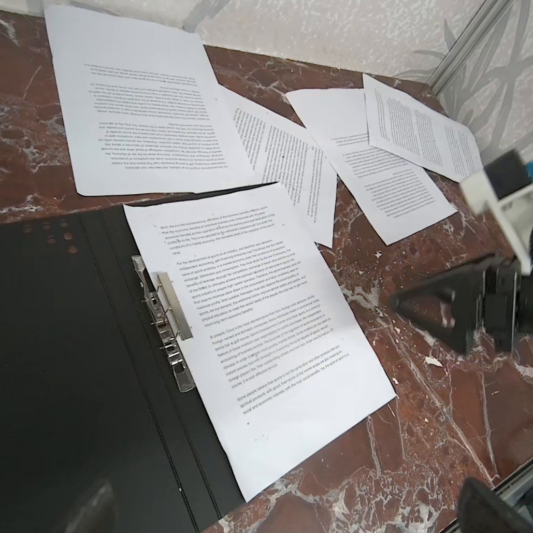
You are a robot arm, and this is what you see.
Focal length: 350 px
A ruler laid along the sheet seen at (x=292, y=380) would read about 296 mm.
